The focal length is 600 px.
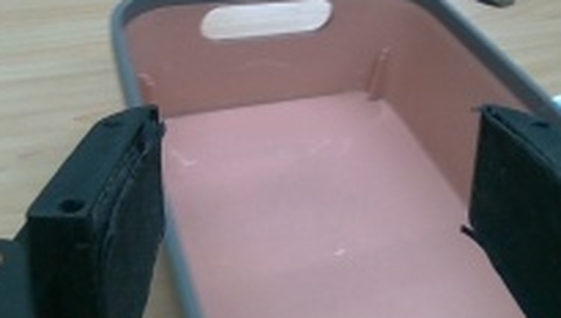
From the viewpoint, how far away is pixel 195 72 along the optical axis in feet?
1.17

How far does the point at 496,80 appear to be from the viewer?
31.4 cm

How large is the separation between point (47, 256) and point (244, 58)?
305 millimetres

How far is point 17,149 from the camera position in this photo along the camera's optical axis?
13.26 inches

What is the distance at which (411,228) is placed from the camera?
33.3 centimetres

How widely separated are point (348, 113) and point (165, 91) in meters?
0.12

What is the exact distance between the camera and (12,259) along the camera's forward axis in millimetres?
65

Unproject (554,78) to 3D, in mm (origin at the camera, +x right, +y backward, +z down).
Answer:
(213, -468, -64)

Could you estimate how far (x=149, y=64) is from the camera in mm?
335

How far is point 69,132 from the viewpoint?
35.2 cm

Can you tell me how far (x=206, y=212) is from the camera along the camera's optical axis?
32.2cm

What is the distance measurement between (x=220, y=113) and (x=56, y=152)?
0.10 metres

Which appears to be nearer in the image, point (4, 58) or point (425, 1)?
point (425, 1)

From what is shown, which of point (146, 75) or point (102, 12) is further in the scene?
point (102, 12)

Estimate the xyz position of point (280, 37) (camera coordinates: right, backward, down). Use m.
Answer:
(-0.001, -0.363, -0.075)

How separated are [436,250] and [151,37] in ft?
0.64

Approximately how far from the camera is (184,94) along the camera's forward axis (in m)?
0.36

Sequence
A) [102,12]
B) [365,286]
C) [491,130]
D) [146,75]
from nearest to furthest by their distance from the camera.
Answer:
[491,130]
[365,286]
[146,75]
[102,12]

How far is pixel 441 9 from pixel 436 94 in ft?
0.17

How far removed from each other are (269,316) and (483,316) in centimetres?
10.6

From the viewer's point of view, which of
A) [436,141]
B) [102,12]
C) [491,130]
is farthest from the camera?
[102,12]

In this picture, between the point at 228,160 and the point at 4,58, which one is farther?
the point at 4,58

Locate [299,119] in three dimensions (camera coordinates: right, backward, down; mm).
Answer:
(12, -387, -26)
